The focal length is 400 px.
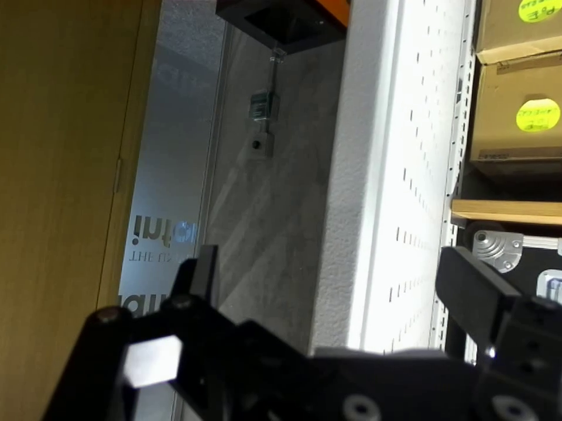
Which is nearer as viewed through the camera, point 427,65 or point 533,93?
point 427,65

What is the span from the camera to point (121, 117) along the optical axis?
1.166 m

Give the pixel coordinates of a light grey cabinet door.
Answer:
[403,187]

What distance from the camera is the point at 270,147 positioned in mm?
1381

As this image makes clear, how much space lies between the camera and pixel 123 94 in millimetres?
1167

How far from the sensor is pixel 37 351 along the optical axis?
1017mm

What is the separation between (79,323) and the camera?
1.097m

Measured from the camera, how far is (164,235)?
4.665 feet

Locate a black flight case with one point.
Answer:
(528,280)

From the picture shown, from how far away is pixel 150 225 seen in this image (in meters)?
1.378

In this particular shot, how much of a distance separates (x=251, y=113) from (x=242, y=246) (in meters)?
0.467

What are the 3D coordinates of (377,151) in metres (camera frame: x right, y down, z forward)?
(0.039, -0.024, 0.170)

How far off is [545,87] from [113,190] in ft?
3.480

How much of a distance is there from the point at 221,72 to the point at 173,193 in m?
0.526

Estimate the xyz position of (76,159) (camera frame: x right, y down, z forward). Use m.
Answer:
(-0.568, -0.143, 1.070)

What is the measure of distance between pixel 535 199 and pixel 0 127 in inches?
49.69

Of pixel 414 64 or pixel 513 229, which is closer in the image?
pixel 414 64

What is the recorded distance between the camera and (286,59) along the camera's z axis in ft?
4.560

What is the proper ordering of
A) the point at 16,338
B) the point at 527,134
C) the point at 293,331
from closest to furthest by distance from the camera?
the point at 527,134 < the point at 16,338 < the point at 293,331

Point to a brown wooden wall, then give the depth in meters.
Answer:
[7,175], 0.948 meters
